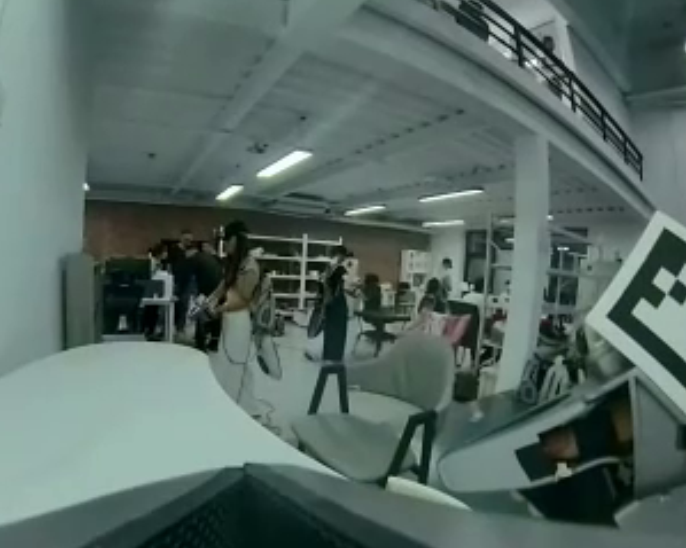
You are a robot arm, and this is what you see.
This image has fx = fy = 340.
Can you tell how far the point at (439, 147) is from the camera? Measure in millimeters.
From the viewpoint of this photo, the point at (439, 147) is 4451 mm away.
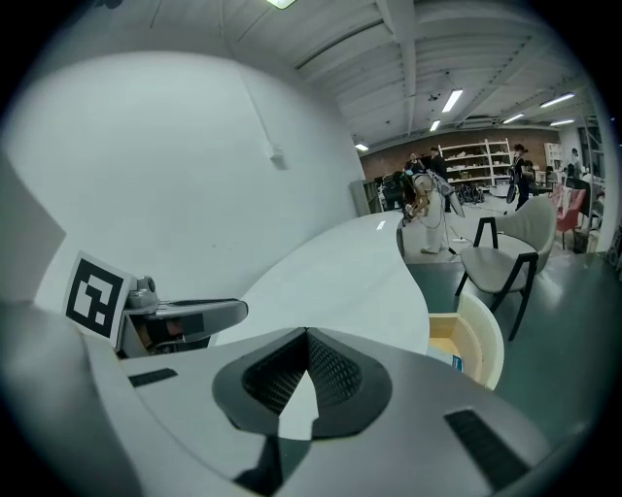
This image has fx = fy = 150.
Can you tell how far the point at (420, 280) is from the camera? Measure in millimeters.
From the viewpoint of this photo, the point at (420, 280) is 1238 mm away.
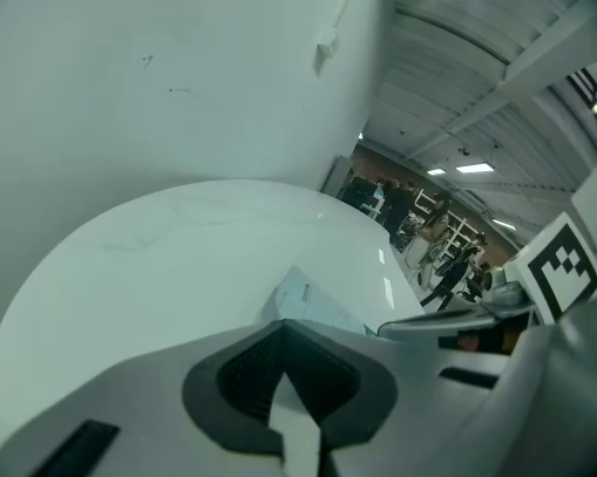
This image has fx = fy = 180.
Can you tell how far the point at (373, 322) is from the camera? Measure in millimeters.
From the viewpoint of this photo, the point at (373, 322) is 225 mm away.
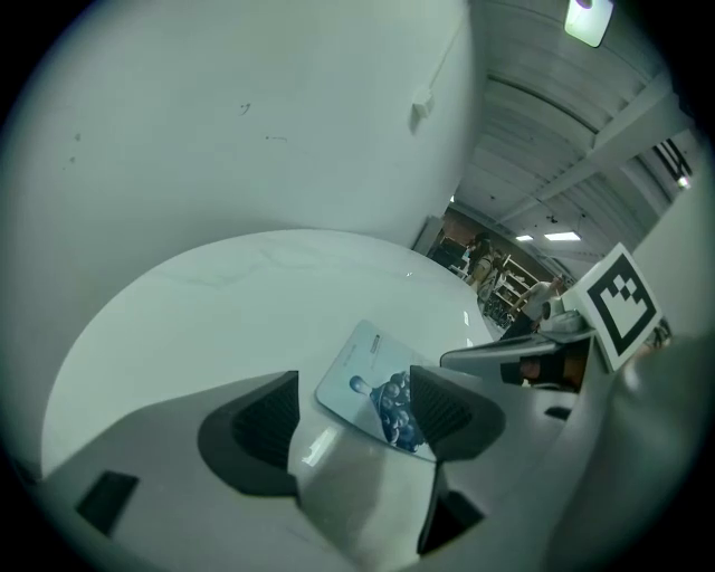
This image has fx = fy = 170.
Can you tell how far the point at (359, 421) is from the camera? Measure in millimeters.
From the viewpoint of this photo, the point at (359, 421) is 103 mm away.
